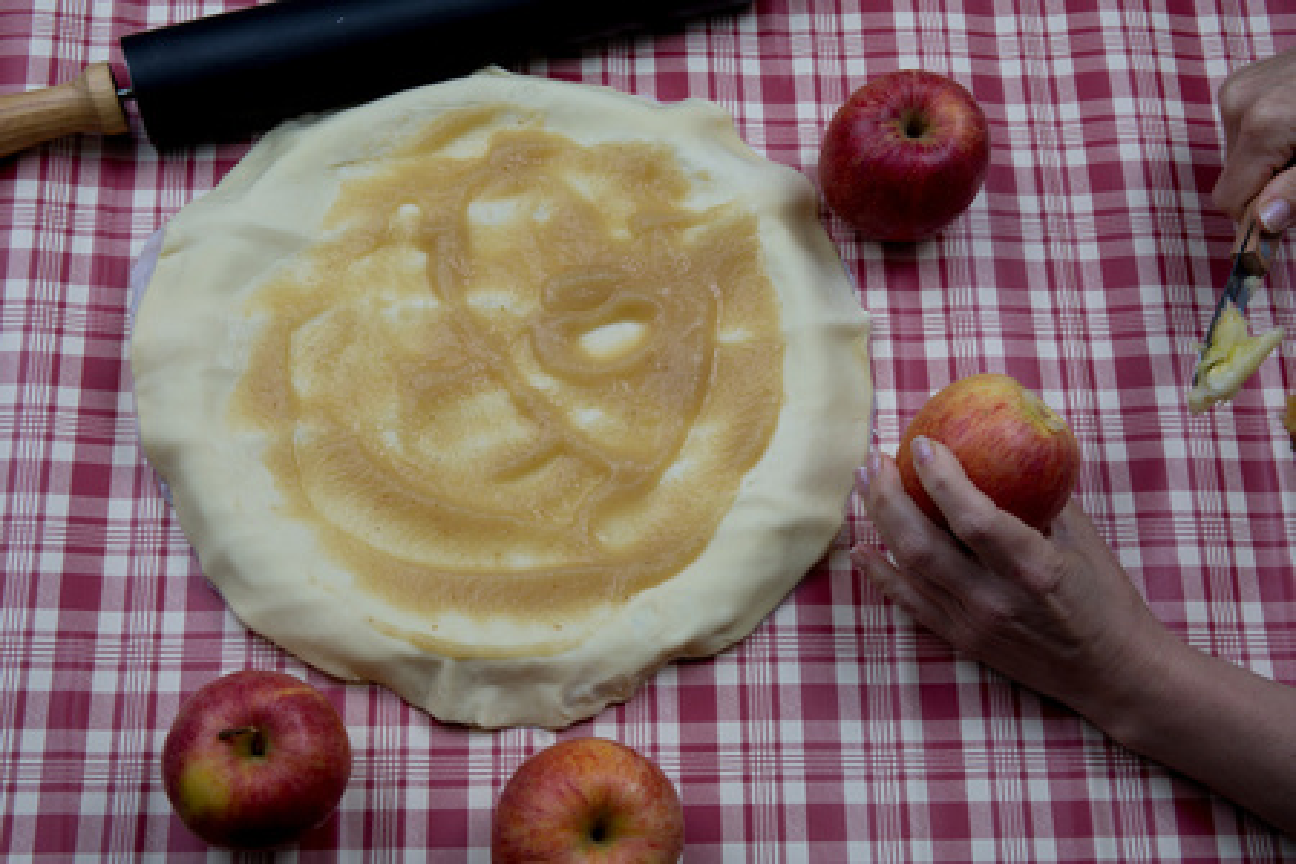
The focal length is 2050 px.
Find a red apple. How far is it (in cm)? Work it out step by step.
Location: (254, 758)
Edges: (168, 793), (344, 727)
Span in the image = sqrt((344 - 168)^2 + (793 - 727)^2) = 188 px
Real span ≈ 7.1 cm
Distance from the camera = focal length * real span / span in the image = 2050 * 7.1 / 188 = 77.4 cm
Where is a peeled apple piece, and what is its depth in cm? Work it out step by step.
Location: (1231, 361)
Edges: (1193, 413), (1248, 332)
Span in the image = sqrt((1248 - 1193)^2 + (413 - 332)^2) = 98 px
Real span ≈ 4.1 cm
Distance from the camera = focal length * real span / span in the image = 2050 * 4.1 / 98 = 85.8 cm
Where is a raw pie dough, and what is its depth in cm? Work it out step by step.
Location: (502, 393)
Edges: (139, 393), (871, 398)
Span in the image = sqrt((871 - 139)^2 + (398 - 393)^2) = 732 px
Real span ≈ 30.2 cm
Distance from the camera = focal length * real span / span in the image = 2050 * 30.2 / 732 = 84.6 cm
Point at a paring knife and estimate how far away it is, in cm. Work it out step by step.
Location: (1245, 269)
Edges: (1199, 372), (1262, 228)
Span in the image = sqrt((1262 - 1199)^2 + (372 - 228)^2) = 157 px
Real span ≈ 6.7 cm
Distance from the camera = focal length * real span / span in the image = 2050 * 6.7 / 157 = 87.5 cm
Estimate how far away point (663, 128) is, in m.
0.888
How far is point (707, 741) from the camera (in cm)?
83.0
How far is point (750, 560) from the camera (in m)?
0.831
